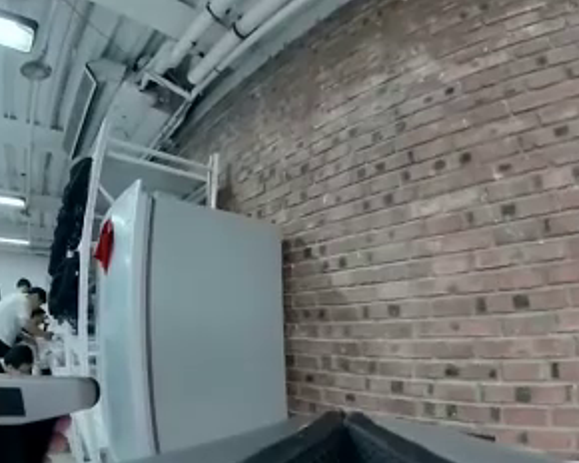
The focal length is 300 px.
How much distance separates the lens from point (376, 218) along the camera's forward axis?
0.951 meters

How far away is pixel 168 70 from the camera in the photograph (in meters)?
1.808

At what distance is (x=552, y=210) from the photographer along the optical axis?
565 mm

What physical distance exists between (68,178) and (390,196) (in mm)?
1366

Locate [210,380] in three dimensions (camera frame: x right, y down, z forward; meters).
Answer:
(-0.248, 0.438, 0.839)

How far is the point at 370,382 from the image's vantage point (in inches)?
33.64

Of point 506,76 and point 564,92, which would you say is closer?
point 564,92

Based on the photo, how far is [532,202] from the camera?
1.983ft

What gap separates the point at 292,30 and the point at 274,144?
706 millimetres

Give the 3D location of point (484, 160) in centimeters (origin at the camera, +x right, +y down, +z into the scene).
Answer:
(52.5, -20.9, 71.6)

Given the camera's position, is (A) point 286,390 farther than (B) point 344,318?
Yes

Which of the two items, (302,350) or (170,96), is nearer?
(302,350)

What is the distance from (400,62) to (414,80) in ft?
0.384

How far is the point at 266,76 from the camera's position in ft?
5.374

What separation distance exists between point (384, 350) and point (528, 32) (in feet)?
3.549

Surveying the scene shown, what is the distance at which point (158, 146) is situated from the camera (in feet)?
8.181

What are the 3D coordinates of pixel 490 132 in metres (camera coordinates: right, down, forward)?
(0.546, -0.292, 0.713)

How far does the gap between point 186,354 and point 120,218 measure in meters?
0.453

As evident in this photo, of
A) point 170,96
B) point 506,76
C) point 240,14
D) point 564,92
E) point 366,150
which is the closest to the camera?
point 564,92

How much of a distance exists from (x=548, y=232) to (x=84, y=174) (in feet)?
5.568

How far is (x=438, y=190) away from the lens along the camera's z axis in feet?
2.646

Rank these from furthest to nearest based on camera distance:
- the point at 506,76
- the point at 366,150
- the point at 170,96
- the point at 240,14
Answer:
the point at 170,96 > the point at 240,14 > the point at 366,150 > the point at 506,76

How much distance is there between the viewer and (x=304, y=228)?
3.908ft
